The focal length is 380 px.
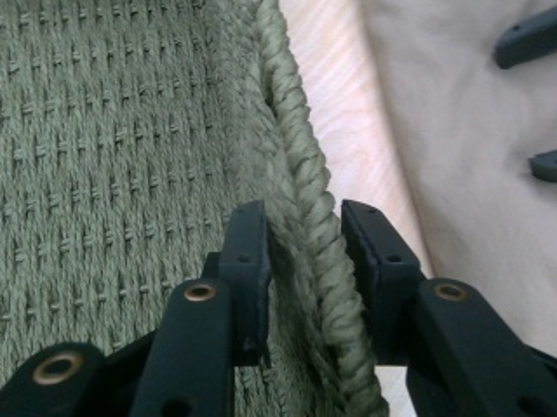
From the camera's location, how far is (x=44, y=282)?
167mm

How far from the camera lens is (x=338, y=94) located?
0.217m

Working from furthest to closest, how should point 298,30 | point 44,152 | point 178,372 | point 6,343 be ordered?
point 298,30, point 44,152, point 6,343, point 178,372

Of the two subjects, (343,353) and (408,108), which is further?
(408,108)

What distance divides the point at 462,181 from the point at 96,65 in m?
0.197

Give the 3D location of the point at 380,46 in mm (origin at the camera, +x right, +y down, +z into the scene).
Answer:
(57, -91, 213)

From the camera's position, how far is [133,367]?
0.064 metres

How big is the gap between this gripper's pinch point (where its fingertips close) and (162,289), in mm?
87

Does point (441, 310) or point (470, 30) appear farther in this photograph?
point (470, 30)

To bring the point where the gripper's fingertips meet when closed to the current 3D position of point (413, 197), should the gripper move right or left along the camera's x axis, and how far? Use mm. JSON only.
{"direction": "right", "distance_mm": 64}

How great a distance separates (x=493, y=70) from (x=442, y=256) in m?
0.104

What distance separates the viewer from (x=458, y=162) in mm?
187

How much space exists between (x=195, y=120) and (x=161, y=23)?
0.064 metres

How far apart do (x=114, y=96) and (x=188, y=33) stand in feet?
0.175

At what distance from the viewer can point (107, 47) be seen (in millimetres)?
201

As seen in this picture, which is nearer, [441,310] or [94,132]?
[441,310]

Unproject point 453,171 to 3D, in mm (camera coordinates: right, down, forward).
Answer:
(85, -18, 186)

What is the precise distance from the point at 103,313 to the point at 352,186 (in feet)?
0.444

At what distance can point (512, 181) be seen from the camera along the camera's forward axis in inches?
7.16

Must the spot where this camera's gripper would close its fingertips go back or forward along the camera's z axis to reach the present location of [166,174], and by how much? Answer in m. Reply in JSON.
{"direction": "forward", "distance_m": 0.071}

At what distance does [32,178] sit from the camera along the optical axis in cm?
17.9

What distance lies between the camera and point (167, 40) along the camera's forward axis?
203 millimetres

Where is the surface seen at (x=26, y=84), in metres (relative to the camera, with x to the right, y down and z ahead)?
(-0.132, -0.065, 0.193)

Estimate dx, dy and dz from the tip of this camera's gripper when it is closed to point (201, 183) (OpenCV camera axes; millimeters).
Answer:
(-44, -20, 70)

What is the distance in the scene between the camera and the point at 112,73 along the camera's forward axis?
0.198 metres

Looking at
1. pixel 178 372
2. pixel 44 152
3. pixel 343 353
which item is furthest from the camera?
pixel 44 152

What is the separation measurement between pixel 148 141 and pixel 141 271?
65mm
